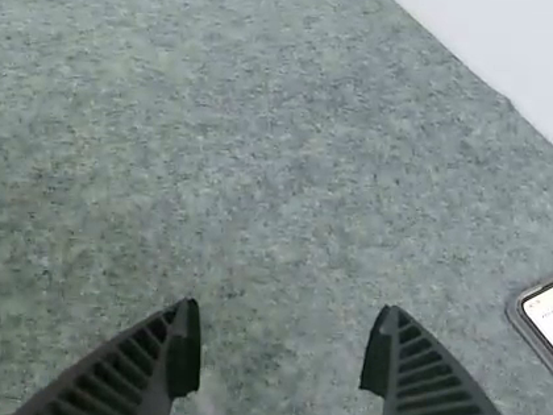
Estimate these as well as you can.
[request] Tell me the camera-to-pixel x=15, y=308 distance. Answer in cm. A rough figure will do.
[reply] Approx. 21cm.
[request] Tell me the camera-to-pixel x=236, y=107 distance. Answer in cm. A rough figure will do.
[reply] Approx. 31cm.
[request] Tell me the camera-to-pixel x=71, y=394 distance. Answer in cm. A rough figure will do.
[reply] Approx. 9cm.
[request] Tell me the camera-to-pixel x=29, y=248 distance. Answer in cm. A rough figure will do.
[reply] Approx. 23cm.
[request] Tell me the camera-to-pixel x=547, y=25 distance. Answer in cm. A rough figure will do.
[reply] Approx. 41cm.
